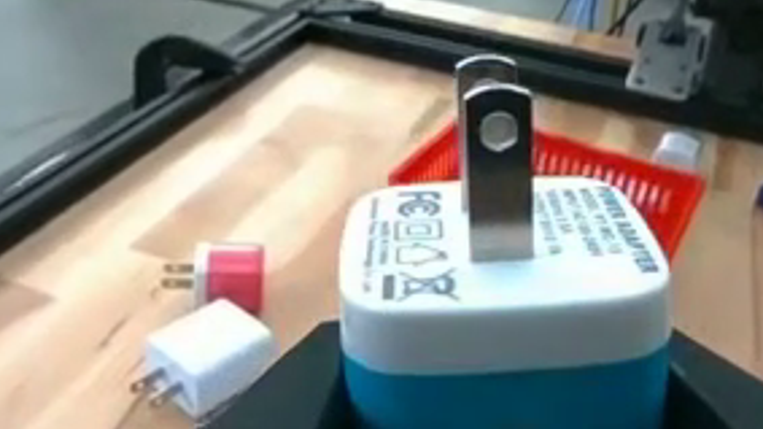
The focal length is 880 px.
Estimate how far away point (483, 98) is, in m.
0.09
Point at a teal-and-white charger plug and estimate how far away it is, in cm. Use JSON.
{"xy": [502, 265], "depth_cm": 8.8}
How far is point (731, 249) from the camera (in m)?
0.54
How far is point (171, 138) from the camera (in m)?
0.59
